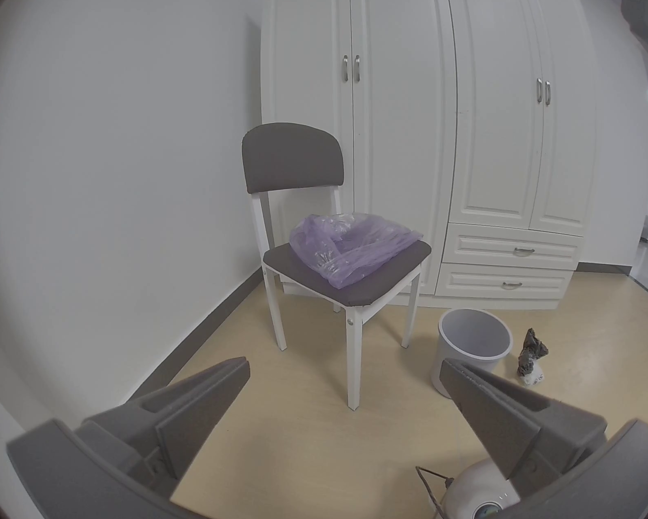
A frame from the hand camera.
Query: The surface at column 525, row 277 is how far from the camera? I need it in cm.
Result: Approximately 75.5 cm.
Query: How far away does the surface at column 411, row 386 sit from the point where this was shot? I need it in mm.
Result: About 610 mm.
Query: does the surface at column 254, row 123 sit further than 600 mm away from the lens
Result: yes
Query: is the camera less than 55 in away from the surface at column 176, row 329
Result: yes
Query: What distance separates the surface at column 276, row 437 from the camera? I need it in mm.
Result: About 494 mm from the camera.
